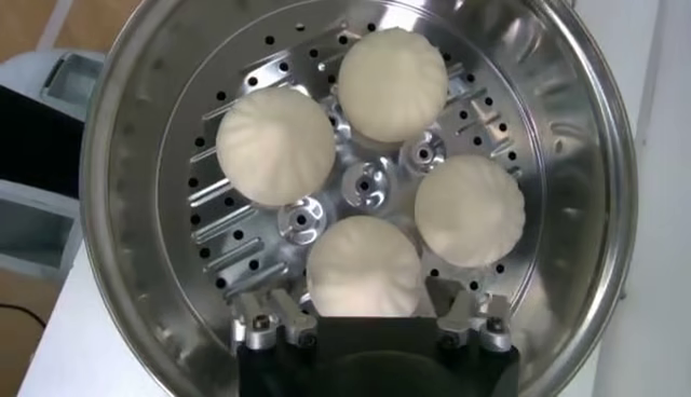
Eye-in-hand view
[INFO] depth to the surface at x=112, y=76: 0.18 m
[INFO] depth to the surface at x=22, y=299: 1.05 m
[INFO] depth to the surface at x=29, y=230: 0.86 m
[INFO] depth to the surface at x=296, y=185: 0.22 m
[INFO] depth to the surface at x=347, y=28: 0.27 m
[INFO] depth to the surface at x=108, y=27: 1.18 m
